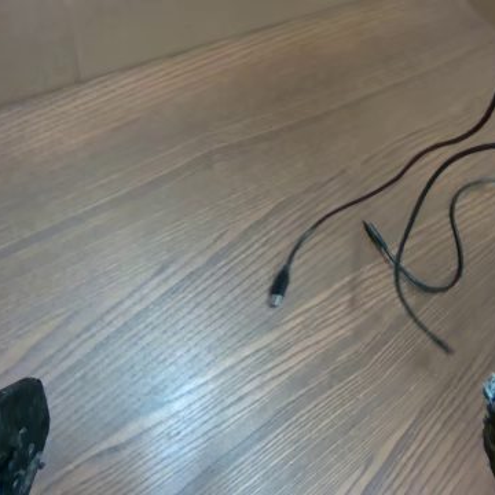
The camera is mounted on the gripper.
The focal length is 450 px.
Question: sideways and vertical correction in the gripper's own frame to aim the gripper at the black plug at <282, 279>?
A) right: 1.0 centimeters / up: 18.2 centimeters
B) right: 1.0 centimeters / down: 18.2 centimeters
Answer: B)

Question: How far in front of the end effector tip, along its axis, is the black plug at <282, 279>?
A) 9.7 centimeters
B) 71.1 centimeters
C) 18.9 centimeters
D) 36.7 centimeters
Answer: D)

